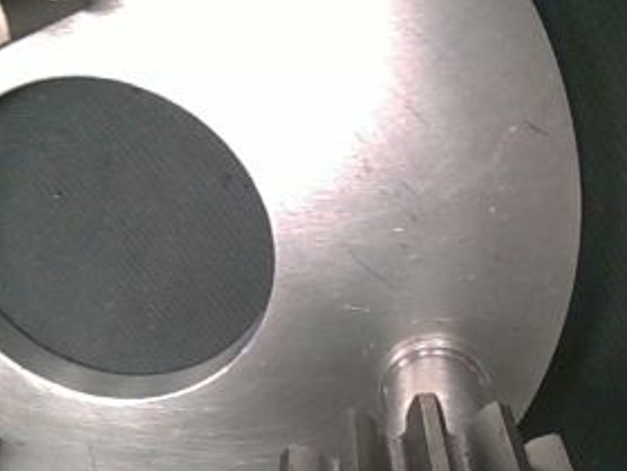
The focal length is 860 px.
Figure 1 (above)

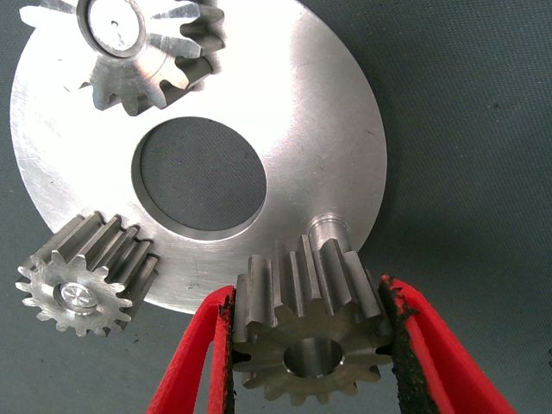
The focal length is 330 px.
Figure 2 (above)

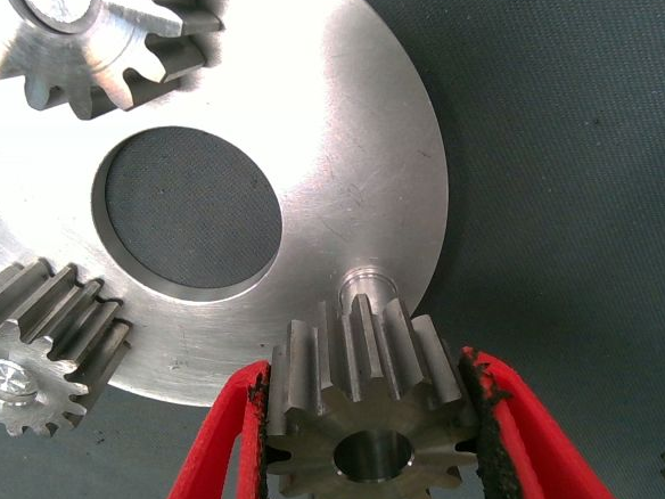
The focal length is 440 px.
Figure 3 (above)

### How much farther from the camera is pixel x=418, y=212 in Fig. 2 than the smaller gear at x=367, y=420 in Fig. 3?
5.3 centimeters.

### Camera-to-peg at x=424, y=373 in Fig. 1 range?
Roughly 12.4 centimeters.

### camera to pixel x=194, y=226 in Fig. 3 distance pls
Roughly 12.3 centimeters.

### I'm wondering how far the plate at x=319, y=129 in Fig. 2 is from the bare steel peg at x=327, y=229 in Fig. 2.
Roughly 3.7 centimeters.

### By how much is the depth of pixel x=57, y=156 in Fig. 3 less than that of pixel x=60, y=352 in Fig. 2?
7.3 centimeters.

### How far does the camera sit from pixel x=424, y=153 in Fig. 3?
Roughly 10.9 centimeters.

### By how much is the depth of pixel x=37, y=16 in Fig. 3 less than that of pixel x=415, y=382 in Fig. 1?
4.9 centimeters.

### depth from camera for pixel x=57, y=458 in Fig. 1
Roughly 14.1 centimeters.

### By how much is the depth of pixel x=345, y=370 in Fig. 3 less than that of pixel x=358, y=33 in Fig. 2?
2.2 centimeters.

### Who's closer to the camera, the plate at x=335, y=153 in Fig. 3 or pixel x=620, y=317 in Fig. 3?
The plate at x=335, y=153 in Fig. 3.

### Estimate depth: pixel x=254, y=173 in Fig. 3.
Roughly 11.6 centimeters.

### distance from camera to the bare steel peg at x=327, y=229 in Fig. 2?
Roughly 12.3 centimeters.

